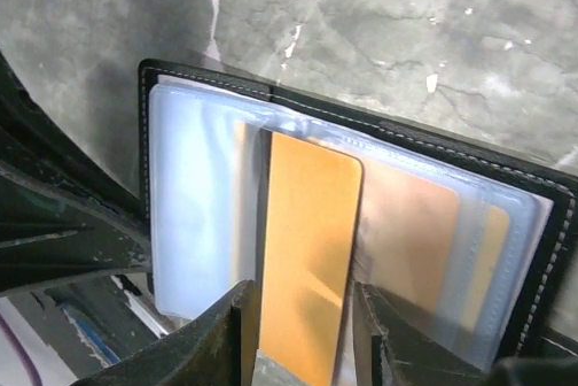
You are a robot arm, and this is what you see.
How far is it, along the gripper's heading, from the fingertips to the orange card near (312, 247)? No need to be exact. ~2 cm
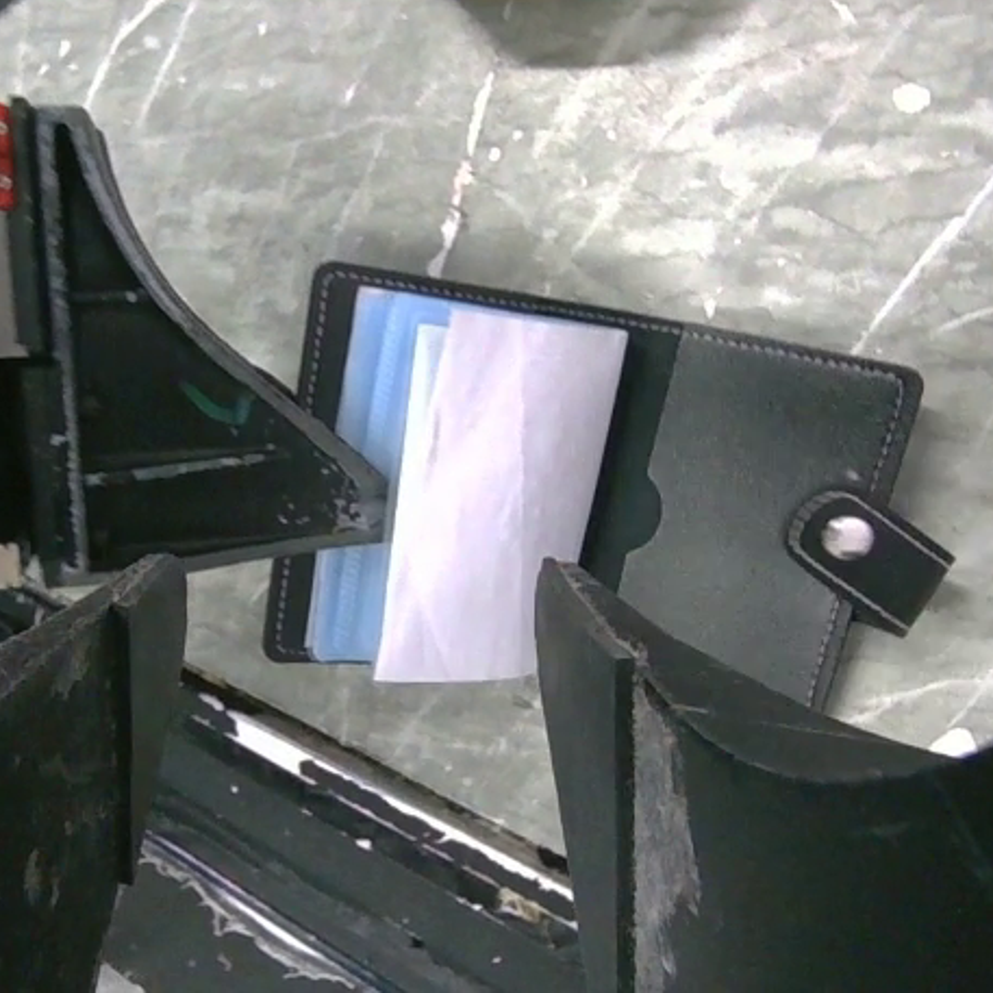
How far is it, along the gripper's heading, from the fingertips to the open card holder near (761, 472)? No need to be exact. ~7 cm
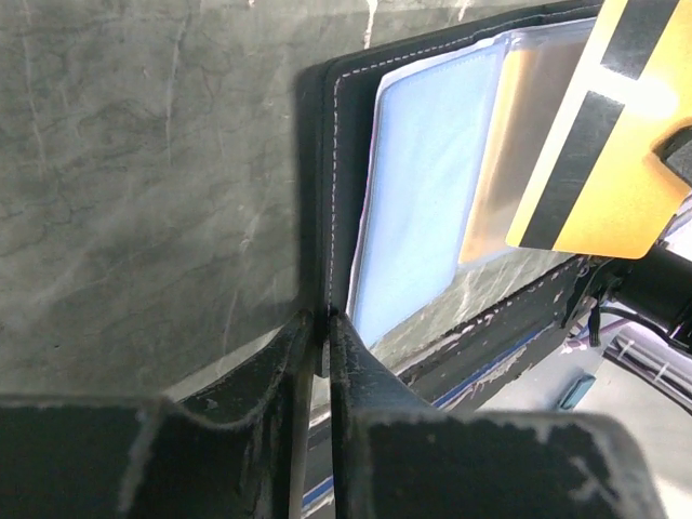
How far is it, along the gripper's heading, from the fingertips to the thin yellow-orange plastic credit card near (629, 130)? No need to be exact. ~4 cm
